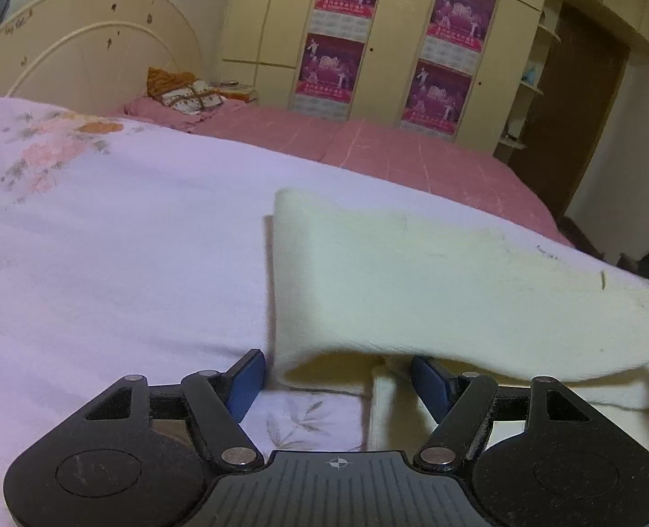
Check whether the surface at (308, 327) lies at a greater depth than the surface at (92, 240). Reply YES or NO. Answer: NO
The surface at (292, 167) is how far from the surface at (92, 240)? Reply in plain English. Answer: The distance from the surface at (92, 240) to the surface at (292, 167) is 0.179 m.
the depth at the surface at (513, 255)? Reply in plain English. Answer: Looking through the camera, the surface at (513, 255) is about 0.235 m away.
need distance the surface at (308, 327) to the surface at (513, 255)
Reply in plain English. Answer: The direct distance between the surface at (308, 327) and the surface at (513, 255) works out to 0.184 m.
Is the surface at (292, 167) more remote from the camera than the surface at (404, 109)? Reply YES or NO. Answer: NO
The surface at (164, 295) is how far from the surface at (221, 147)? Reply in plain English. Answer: The distance of the surface at (221, 147) from the surface at (164, 295) is about 0.188 m.
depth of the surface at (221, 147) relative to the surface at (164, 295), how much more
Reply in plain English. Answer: Relative to the camera, the surface at (221, 147) is deeper than the surface at (164, 295) by 0.141 m.
